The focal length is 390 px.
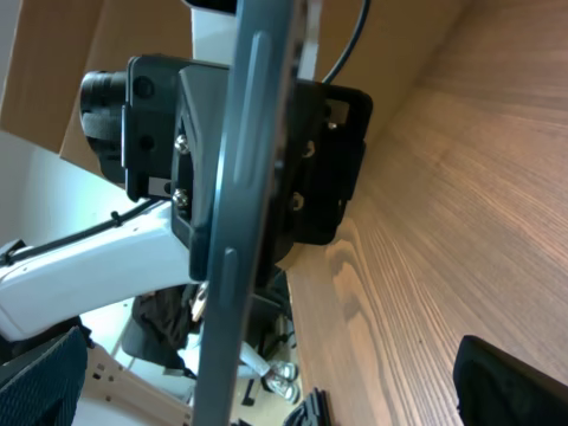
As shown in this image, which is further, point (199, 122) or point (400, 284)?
point (400, 284)

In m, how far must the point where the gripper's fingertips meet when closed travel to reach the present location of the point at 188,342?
2.763

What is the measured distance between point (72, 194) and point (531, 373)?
331.5 cm

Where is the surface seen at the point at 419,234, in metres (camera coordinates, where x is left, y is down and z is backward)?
(-0.192, 0.031, -0.552)

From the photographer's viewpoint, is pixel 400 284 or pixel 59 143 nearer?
pixel 400 284

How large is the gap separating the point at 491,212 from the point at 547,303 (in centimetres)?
13.3

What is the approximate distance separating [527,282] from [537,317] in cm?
3.7

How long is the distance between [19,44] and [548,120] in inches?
36.00

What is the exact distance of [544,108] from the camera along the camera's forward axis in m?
0.446

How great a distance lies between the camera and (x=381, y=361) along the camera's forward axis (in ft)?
1.665

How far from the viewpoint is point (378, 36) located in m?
0.759

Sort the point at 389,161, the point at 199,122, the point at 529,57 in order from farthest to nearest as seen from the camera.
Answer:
the point at 389,161, the point at 529,57, the point at 199,122

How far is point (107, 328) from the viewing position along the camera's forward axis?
112.52 inches

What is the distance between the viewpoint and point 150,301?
268.8 centimetres

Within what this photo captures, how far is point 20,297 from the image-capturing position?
0.900ft

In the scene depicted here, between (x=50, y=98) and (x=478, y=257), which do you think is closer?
(x=478, y=257)

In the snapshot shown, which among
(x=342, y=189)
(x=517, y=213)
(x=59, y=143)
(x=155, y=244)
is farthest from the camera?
(x=59, y=143)

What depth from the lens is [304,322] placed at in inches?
29.89

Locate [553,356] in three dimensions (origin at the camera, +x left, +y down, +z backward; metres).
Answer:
(-0.222, 0.118, -0.321)

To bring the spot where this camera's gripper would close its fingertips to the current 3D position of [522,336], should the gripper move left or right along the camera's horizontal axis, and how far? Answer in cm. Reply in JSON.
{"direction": "right", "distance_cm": 21.9}

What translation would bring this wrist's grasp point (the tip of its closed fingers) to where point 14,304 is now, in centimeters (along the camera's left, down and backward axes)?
(19.7, 3.4, -18.2)

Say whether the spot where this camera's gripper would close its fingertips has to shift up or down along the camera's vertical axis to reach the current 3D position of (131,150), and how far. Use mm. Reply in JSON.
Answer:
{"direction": "up", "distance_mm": 61}

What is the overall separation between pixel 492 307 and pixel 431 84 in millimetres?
467

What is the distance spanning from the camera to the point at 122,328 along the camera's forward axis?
286.2 cm

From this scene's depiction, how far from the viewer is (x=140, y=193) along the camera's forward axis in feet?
0.559

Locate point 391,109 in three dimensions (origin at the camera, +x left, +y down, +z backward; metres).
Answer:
(-0.226, -0.219, -0.817)

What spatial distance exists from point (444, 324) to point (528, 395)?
0.405 metres
